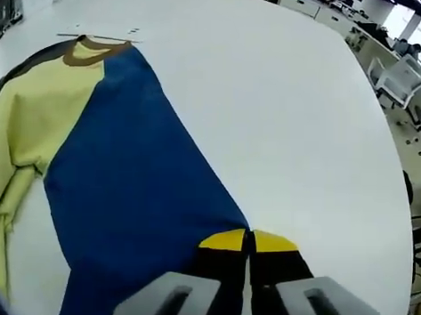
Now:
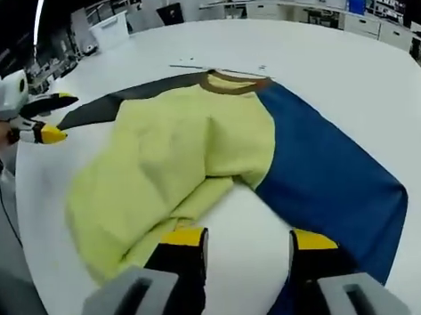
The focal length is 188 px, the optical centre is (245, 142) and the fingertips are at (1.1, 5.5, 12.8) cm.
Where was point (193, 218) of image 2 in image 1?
[11, 214]
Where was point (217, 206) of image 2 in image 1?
[23, 200]
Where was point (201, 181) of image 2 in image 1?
[13, 172]
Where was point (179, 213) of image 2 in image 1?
[3, 208]
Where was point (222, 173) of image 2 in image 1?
[22, 161]
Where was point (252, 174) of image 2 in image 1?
[39, 164]
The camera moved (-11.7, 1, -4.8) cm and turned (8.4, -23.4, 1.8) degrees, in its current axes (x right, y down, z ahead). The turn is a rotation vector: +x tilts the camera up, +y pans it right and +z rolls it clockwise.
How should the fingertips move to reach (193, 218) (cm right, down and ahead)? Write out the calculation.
In image 1: (11, 214)
Lens distortion: too large to triangulate
Estimated depth: about 16.3 cm
Right of the camera: about -4.9 cm
Down from the camera: about 7.1 cm
Offset = (right, down, depth) - fingertips = (-4.9, 7.1, 16.3) - (1.1, 5.5, 12.8) = (-6.0, 1.6, 3.5) cm
Between the fingers? no
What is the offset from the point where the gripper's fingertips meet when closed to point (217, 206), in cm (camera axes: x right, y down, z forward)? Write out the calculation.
In image 1: (23, 200)
Lens distortion: too large to triangulate
Estimated depth: about 17.5 cm
Right of the camera: about -2.7 cm
Down from the camera: about 6.3 cm
Offset = (right, down, depth) - fingertips = (-2.7, 6.3, 17.5) - (1.1, 5.5, 12.8) = (-3.8, 0.8, 4.7) cm
Between the fingers? no
